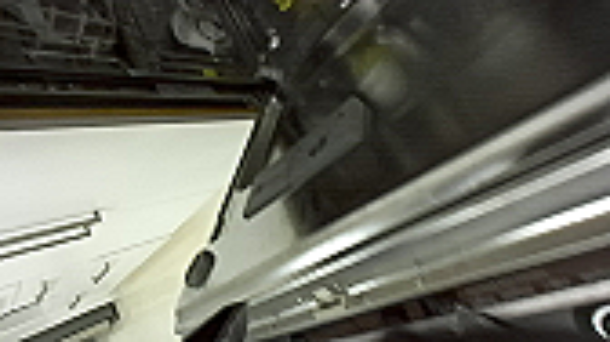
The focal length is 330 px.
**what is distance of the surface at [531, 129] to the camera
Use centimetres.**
Estimated at 18.6 cm.

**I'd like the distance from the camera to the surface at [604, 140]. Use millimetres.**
About 162 mm.

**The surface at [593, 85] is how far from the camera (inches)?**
Looks like 6.7 in.

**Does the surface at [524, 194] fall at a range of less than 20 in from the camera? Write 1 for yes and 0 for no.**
1

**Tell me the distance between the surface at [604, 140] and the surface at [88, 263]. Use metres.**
Looks like 1.387 m.

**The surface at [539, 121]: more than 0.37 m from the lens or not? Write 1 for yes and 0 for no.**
0

